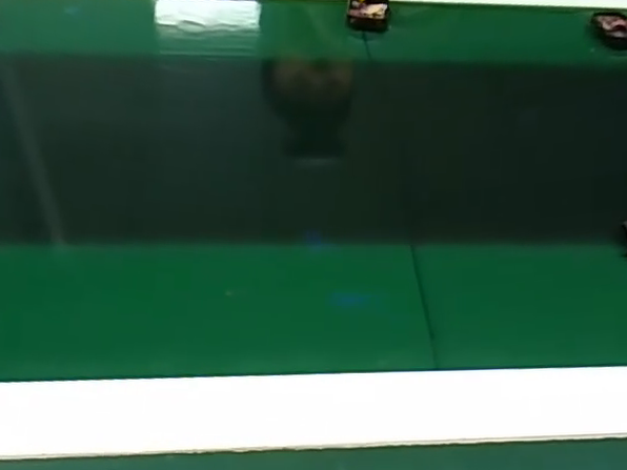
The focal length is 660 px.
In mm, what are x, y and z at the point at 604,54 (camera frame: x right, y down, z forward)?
(273, -169, 627)

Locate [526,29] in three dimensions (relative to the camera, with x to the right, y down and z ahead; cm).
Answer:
(22.1, -21.2, 69.2)

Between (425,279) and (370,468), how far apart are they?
0.431 ft

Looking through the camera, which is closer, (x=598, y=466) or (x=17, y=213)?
(x=598, y=466)

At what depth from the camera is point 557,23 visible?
66.0 centimetres

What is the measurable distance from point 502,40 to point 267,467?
0.57 meters

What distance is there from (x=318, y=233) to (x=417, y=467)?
0.85 m

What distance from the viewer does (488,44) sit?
0.74m

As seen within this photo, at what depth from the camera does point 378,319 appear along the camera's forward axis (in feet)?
1.33

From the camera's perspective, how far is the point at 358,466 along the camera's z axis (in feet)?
1.04

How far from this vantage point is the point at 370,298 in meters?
0.44

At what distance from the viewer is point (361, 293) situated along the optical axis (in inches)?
17.58

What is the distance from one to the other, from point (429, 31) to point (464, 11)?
56 millimetres

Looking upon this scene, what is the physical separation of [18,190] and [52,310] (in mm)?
308

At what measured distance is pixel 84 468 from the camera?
0.994 ft

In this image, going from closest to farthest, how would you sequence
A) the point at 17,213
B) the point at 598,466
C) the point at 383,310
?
the point at 598,466 → the point at 383,310 → the point at 17,213

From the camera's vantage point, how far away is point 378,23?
0.59 meters

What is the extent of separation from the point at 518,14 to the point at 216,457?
569mm

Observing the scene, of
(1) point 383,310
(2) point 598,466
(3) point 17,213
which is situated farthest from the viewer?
(3) point 17,213

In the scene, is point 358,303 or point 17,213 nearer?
point 358,303

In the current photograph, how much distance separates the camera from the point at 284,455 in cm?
31.8

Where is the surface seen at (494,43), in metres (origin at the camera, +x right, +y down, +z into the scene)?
(0.199, -0.209, 0.730)
